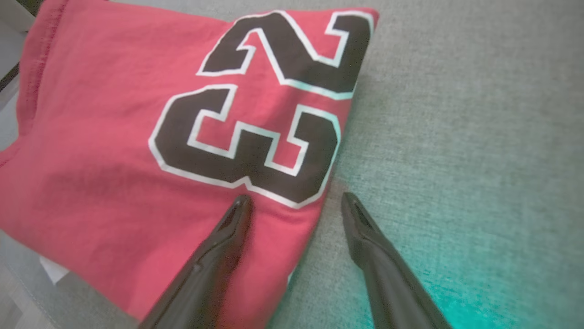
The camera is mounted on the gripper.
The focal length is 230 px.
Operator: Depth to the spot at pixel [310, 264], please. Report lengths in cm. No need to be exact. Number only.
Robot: 10
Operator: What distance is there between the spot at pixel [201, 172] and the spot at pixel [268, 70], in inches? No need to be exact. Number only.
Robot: 2
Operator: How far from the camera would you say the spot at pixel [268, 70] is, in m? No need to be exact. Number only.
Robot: 0.10
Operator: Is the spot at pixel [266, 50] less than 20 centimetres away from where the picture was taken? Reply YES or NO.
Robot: YES
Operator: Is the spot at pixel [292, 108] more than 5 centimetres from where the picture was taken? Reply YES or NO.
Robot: YES
